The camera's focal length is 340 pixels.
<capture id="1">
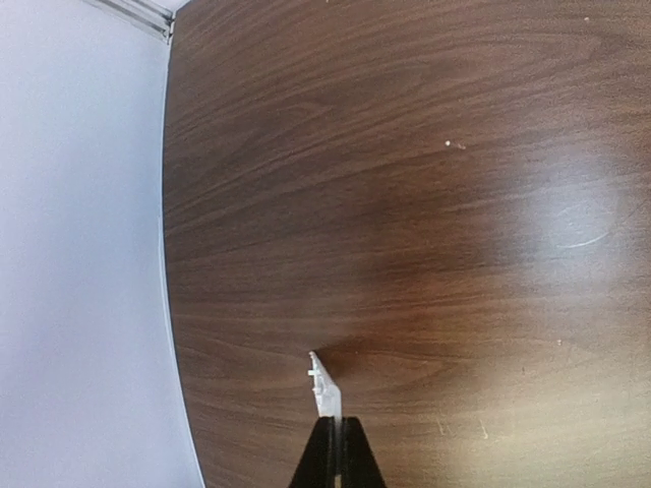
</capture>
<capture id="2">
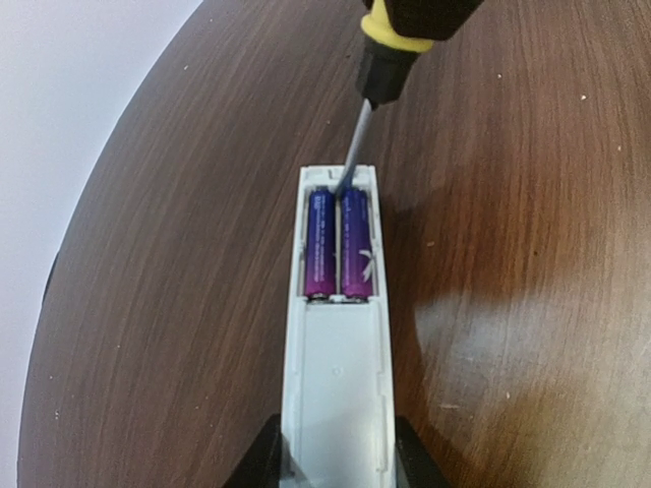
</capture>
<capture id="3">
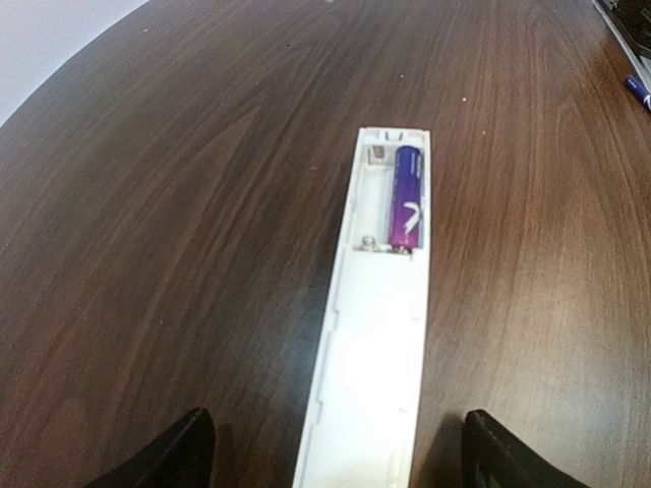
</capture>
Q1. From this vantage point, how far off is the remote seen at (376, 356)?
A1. 89 millimeters

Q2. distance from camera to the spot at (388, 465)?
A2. 74 millimeters

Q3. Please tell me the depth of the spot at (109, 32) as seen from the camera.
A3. 376 millimeters

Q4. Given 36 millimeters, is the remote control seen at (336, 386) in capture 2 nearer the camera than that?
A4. no

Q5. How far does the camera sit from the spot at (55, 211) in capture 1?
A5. 257 millimeters

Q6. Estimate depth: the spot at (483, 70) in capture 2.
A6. 143 millimeters

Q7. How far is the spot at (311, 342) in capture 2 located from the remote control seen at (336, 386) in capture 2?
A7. 14 millimeters

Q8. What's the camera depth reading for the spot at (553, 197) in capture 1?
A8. 171 millimeters

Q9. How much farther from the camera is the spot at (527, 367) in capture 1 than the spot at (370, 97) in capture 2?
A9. 88 millimeters

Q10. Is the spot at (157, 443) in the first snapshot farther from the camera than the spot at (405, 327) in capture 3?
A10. yes

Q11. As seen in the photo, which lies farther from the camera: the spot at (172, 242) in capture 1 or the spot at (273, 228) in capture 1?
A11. the spot at (172, 242) in capture 1

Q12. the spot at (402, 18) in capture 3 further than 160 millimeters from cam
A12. yes

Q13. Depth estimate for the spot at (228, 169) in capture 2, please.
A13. 211 millimeters

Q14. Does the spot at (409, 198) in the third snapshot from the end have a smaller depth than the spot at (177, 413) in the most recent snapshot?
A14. no

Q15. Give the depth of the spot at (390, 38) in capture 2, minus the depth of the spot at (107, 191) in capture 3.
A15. -101 millimeters

